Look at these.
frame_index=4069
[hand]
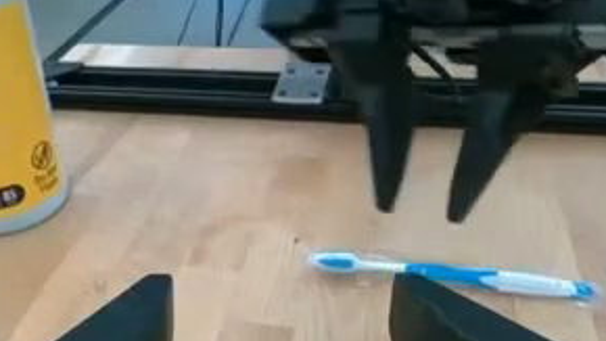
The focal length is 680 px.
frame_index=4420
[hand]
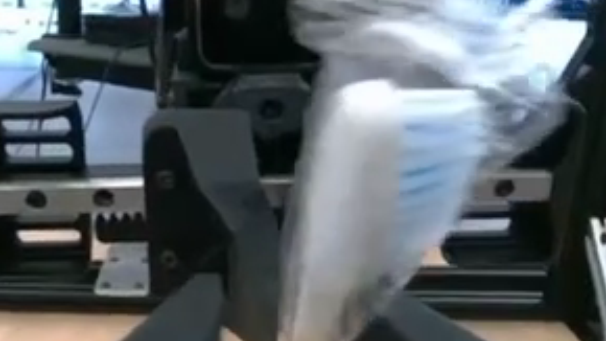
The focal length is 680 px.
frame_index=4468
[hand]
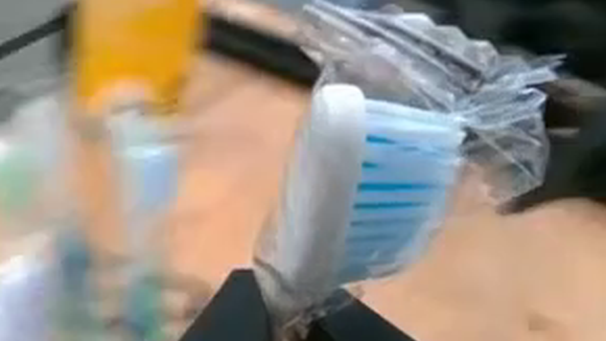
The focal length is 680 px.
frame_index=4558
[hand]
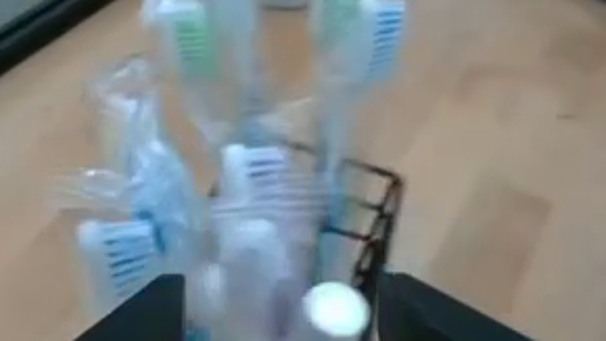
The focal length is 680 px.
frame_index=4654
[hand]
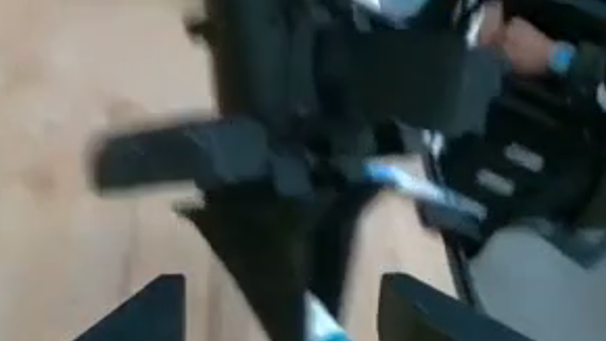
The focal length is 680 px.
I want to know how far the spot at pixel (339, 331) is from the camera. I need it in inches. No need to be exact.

Somewhere near 11 inches.

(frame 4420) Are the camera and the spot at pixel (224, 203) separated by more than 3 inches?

Yes.

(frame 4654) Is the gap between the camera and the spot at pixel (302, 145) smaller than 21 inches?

Yes.

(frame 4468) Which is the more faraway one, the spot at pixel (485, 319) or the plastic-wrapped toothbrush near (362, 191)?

It's the spot at pixel (485, 319).

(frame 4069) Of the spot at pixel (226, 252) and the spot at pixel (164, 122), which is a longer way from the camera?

The spot at pixel (164, 122) sits farther back.

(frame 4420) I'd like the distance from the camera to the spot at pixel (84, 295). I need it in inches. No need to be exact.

About 24 inches.

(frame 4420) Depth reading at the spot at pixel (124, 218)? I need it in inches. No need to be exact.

Close to 8 inches.

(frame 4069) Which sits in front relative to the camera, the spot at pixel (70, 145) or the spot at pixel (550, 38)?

That would be the spot at pixel (550, 38).

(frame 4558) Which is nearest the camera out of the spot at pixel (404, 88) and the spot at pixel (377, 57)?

That's the spot at pixel (377, 57).

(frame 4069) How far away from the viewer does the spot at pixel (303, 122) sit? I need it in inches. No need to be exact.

Maybe 27 inches.

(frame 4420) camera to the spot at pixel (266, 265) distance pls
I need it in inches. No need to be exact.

It's 6 inches away.

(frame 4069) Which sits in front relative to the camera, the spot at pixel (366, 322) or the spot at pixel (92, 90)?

The spot at pixel (366, 322) is closer to the camera.

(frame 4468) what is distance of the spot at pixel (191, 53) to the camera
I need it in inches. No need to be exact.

Estimated at 22 inches.

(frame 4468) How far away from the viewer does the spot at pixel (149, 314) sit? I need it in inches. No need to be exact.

Around 12 inches.

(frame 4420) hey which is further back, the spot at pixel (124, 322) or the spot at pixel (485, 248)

The spot at pixel (124, 322), it's more distant.

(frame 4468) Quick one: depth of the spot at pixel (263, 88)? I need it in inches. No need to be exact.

The camera is 29 inches from the spot at pixel (263, 88).

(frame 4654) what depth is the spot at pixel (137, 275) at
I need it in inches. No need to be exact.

I'd estimate 13 inches.

